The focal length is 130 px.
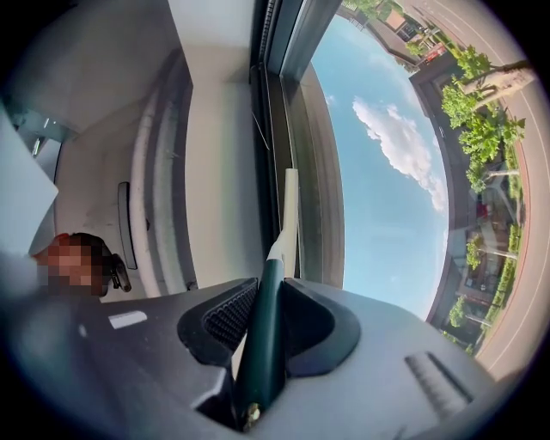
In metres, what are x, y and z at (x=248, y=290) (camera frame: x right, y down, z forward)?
(-0.019, 0.054, 0.088)

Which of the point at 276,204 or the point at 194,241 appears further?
the point at 194,241

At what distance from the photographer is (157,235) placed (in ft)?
1.80

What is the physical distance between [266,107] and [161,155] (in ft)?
2.06

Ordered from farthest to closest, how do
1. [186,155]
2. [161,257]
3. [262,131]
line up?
[161,257]
[186,155]
[262,131]

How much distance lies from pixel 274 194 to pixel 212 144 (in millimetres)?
302

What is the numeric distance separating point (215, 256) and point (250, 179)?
28.8 centimetres

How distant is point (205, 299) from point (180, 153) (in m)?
0.78

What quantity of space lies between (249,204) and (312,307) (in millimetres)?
386

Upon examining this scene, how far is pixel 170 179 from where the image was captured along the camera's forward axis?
0.56 metres

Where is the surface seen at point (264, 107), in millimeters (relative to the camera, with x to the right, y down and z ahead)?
(-27, -304, 299)

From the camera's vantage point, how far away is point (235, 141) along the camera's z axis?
0.41m

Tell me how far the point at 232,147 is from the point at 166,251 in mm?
624

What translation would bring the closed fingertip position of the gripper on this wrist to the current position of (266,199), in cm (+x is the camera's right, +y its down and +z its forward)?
(-1.2, -9.7, 22.1)

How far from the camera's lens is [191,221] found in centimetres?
38.9

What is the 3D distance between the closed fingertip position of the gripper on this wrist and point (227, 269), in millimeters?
372

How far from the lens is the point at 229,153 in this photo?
1.335ft

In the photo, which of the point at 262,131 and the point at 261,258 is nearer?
the point at 262,131

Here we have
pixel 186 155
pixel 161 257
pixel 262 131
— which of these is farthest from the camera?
pixel 161 257

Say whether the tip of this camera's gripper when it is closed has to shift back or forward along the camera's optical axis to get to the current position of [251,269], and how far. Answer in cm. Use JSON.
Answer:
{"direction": "forward", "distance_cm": 32.9}

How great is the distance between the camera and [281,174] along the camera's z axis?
0.32m

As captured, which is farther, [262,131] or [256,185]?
[256,185]

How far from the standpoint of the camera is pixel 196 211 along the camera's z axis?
0.39 meters

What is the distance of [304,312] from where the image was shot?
2.86 inches

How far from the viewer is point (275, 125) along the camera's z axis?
0.31 metres

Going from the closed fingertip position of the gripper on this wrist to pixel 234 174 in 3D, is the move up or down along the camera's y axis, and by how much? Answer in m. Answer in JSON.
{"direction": "up", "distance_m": 0.194}

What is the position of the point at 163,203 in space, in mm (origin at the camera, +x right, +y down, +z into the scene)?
(-572, -71, 553)
